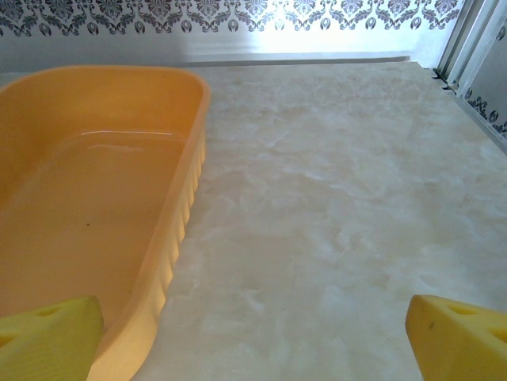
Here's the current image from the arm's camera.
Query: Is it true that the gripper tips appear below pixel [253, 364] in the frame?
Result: No.
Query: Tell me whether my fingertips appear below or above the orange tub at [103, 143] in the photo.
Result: Below.
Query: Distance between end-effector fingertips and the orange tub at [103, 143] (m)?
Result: 0.250 meters.
